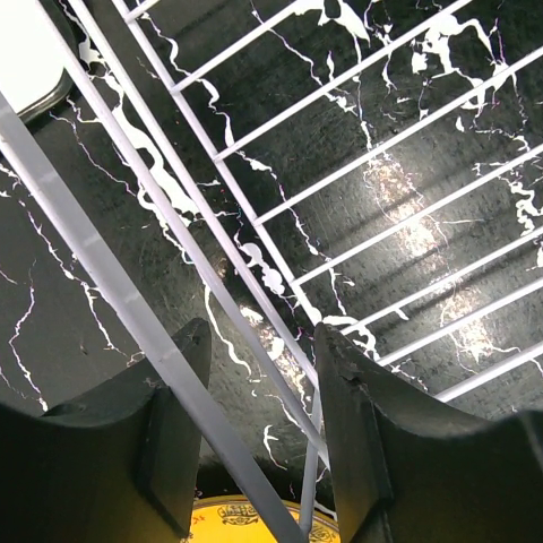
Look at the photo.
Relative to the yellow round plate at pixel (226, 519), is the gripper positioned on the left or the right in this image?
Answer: right
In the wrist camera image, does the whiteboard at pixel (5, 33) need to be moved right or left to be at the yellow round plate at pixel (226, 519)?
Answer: right
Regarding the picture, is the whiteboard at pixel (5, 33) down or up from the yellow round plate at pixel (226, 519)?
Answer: up
